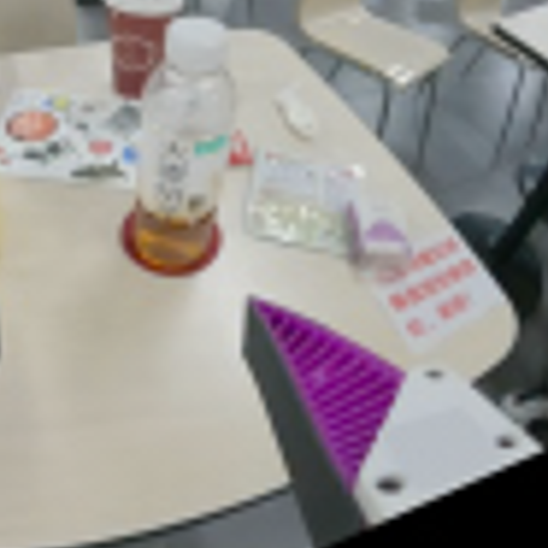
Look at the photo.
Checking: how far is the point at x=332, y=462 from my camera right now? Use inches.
Around 3.7 inches.
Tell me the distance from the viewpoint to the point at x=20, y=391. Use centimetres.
Its depth is about 33.3 centimetres.
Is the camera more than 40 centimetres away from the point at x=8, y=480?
no
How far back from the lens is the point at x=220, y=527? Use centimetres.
106.4 centimetres.
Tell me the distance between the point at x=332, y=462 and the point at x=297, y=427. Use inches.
I'd say 0.8 inches.
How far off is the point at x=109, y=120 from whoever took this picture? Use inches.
20.7 inches, roughly.
